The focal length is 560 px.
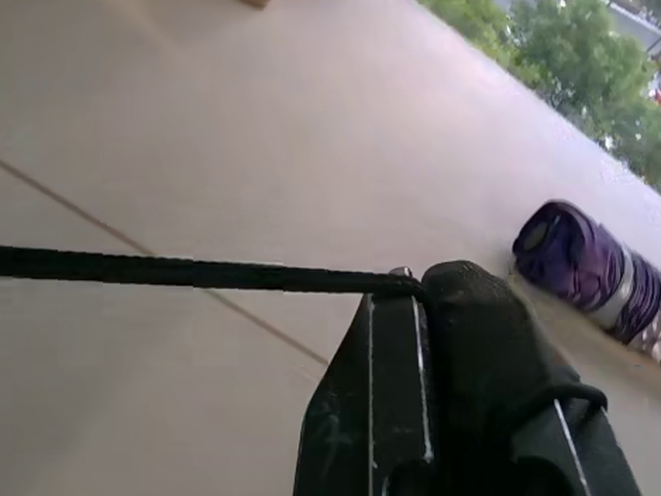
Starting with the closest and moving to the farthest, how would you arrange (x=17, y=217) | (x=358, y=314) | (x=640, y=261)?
1. (x=358, y=314)
2. (x=17, y=217)
3. (x=640, y=261)

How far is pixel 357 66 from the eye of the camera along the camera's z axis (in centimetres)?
37.3

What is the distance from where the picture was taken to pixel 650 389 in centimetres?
31.2

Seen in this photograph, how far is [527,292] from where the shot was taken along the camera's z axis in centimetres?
30.7

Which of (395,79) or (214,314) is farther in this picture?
(395,79)

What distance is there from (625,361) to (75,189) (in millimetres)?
299

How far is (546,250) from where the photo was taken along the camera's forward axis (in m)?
0.292

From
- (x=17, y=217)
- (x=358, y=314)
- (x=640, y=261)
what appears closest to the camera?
(x=358, y=314)

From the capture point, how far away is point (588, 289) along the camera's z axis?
0.289 meters

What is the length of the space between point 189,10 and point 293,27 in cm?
7.3

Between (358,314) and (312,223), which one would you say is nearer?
(358,314)

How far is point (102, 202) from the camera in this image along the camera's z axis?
207 millimetres

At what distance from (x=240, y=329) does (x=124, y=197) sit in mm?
66

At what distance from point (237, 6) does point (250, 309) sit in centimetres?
21.3

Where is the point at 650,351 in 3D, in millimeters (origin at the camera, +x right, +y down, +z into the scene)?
(188, 61, 314)

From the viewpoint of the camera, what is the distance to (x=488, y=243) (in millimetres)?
321

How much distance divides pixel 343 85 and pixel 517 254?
0.149m

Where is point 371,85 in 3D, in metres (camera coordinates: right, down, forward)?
(0.028, -0.108, 0.368)

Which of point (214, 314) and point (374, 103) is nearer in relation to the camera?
point (214, 314)

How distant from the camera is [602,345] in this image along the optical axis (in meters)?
0.311

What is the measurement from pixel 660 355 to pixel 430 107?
0.220 meters

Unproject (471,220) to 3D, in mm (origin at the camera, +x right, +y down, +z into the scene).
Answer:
(84, -16, 326)

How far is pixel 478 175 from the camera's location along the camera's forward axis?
0.366 m
